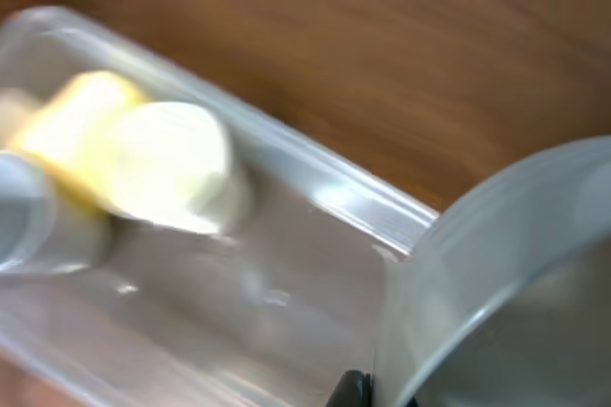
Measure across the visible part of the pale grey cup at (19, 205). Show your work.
Actual span: about 7.4 cm
Edges: (16, 155), (23, 273)
Span in the image = sqrt((23 - 16)^2 + (273 - 155)^2) = 118 px
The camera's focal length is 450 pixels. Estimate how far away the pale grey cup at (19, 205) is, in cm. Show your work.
Depth = focal length * actual span / span in the image = 450 * 7.4 / 118 = 28.2 cm
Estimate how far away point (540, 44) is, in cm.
37.3
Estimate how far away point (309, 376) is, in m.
0.33
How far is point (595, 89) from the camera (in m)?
0.37
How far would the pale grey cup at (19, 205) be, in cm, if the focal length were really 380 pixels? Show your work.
Depth = focal length * actual span / span in the image = 380 * 7.4 / 118 = 23.8 cm
